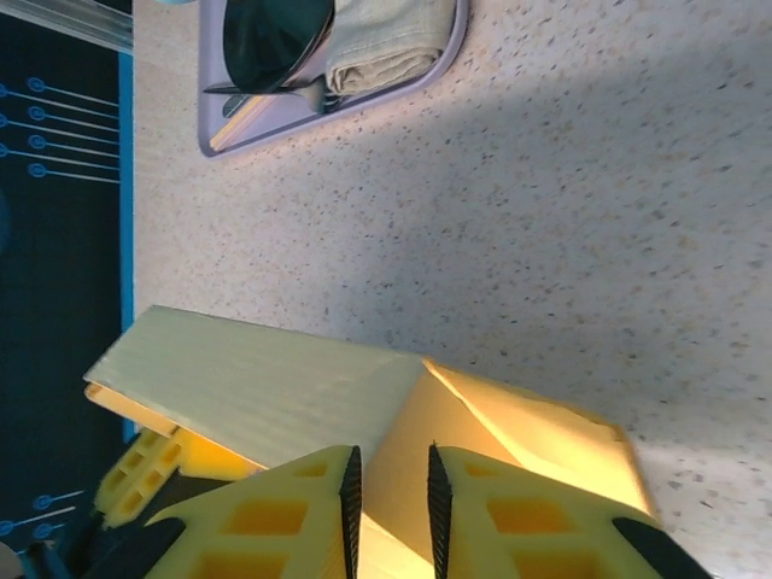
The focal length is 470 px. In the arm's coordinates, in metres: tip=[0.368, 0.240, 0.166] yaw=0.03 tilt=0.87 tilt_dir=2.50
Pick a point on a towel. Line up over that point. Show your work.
Towel: at (387, 42)
Going straight down, the gripper lands at: (635, 381)
Offset right in the picture ~ -0.108 m
Offset up in the picture ~ 0.179 m
Picture right, in the arm's axes = (cos(yaw), sin(yaw)) = (cos(0.03), sin(0.03)) = (1.000, 0.030)
Picture up, in the arm's axes = (-sin(yaw), cos(yaw)) = (-0.030, 1.000)
Move = offset right * picture right + offset up * picture up = -0.108 * (1.000, 0.030) + 0.179 * (-0.030, 1.000) = (-0.113, 0.176) m
Goal = tip + move = (0.368, 0.240) + (-0.113, 0.176) = (0.255, 0.416) m
Distance to move = sqrt((-0.113)**2 + 0.176**2) = 0.209 m
Lined up before moving (within 0.02 m)? 0.209 >= 0.02, so no
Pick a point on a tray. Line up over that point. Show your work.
Tray: at (287, 115)
Going straight down, the gripper lands at: (635, 381)
Offset right in the picture ~ -0.244 m
Offset up in the picture ~ 0.188 m
Picture right, in the arm's axes = (cos(yaw), sin(yaw)) = (cos(0.03), sin(0.03)) = (1.000, 0.030)
Picture up, in the arm's axes = (-sin(yaw), cos(yaw)) = (-0.030, 1.000)
Move = offset right * picture right + offset up * picture up = -0.244 * (1.000, 0.030) + 0.188 * (-0.030, 1.000) = (-0.250, 0.181) m
Goal = tip + move = (0.368, 0.240) + (-0.250, 0.181) = (0.118, 0.421) m
Distance to move = sqrt((-0.250)**2 + 0.181**2) = 0.309 m
Lined up before moving (within 0.02 m)? 0.309 >= 0.02, so no
